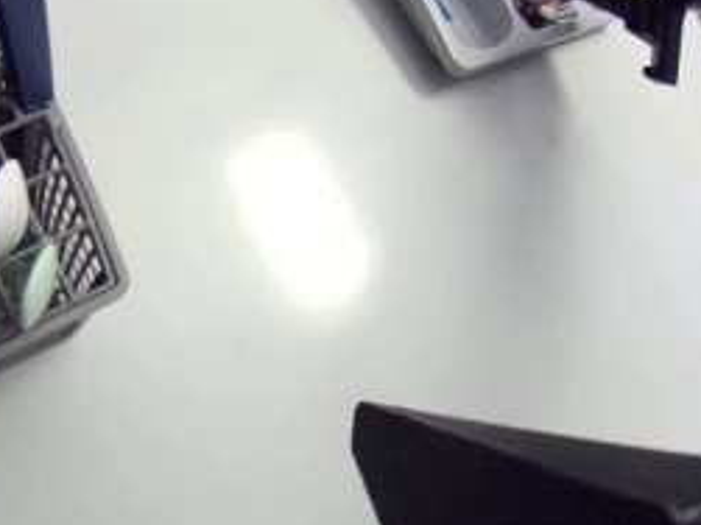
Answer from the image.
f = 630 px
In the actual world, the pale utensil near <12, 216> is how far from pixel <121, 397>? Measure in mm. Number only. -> 157
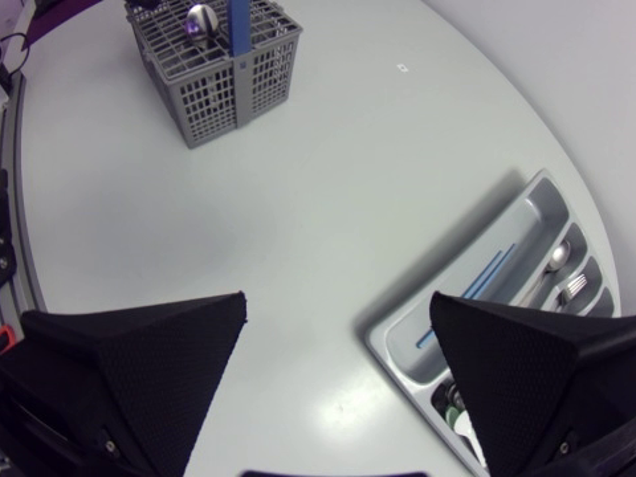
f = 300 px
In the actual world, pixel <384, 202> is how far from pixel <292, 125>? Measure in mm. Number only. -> 149
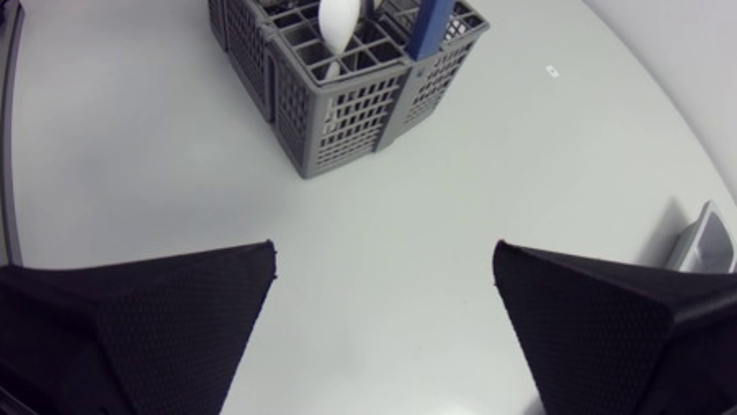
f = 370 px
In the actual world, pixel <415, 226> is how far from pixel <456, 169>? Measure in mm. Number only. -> 71
